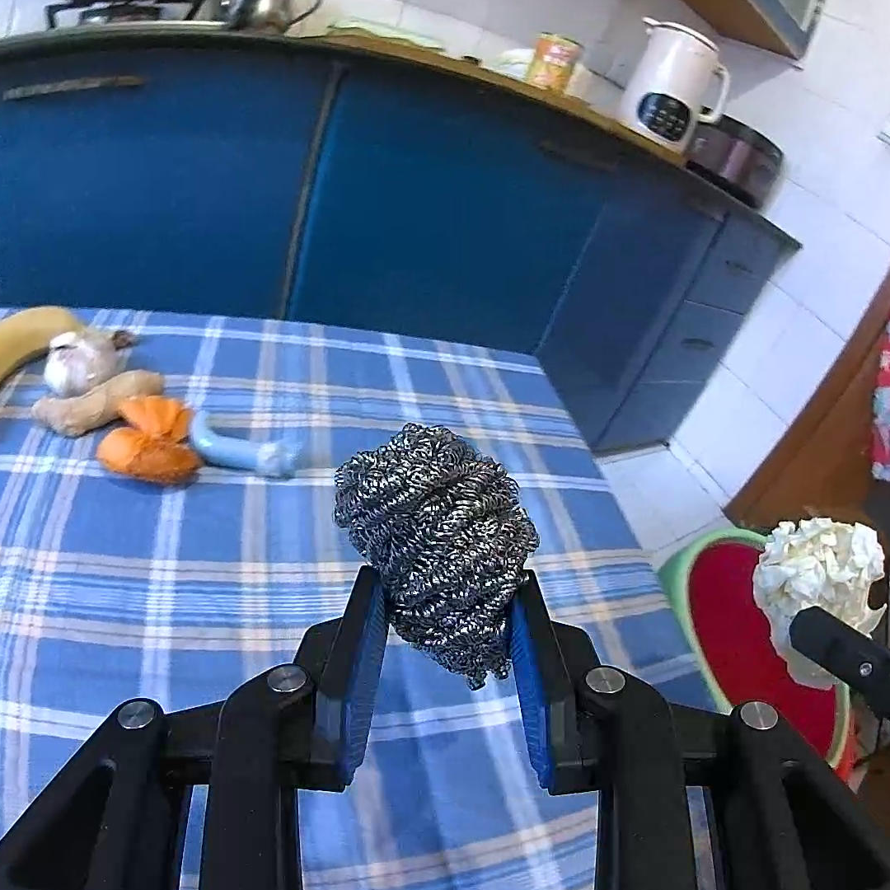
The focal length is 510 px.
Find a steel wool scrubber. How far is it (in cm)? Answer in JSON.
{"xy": [428, 510], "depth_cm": 10.7}
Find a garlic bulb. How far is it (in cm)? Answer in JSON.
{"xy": [81, 361], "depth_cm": 26.2}
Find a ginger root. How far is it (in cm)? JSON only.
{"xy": [72, 417], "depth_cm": 24.7}
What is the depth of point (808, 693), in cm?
37.1
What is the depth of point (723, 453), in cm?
138.9
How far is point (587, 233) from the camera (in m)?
0.762
